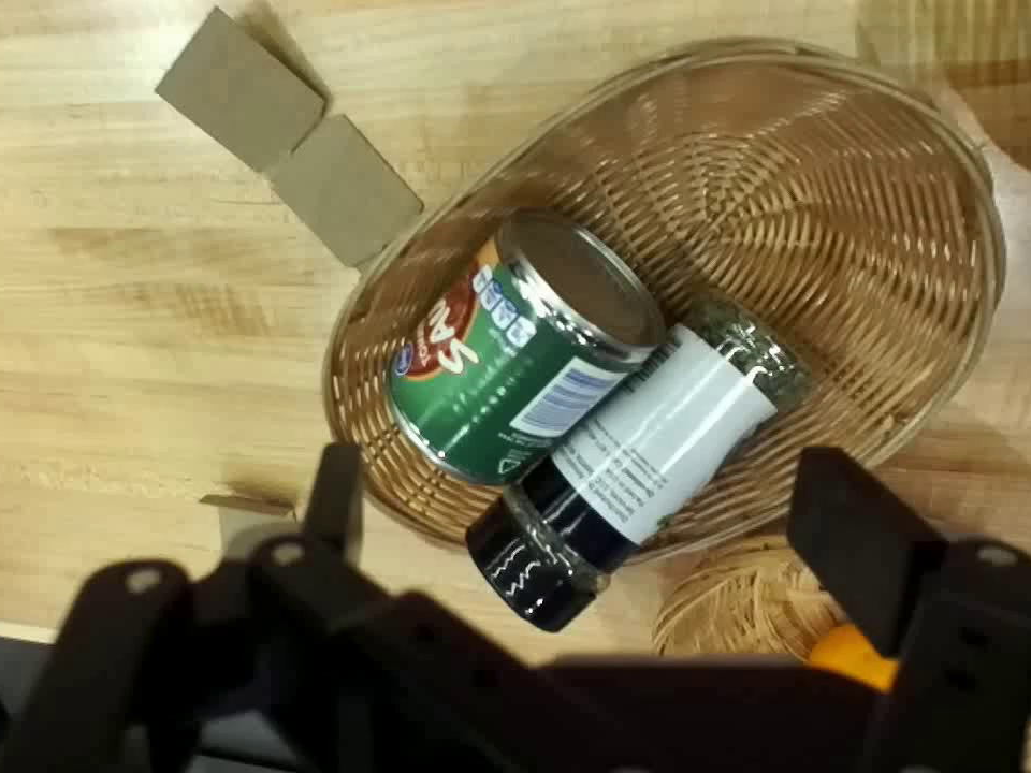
To fit around the green can, the fingers should spread 6.1 centimeters.
The object referred to as the green can is roughly 9.7 centimeters long.
The spice bottle sits 25.8 centimeters from the camera.
Along the camera's viewing axis, the brown basket is 25.8 centimeters out.
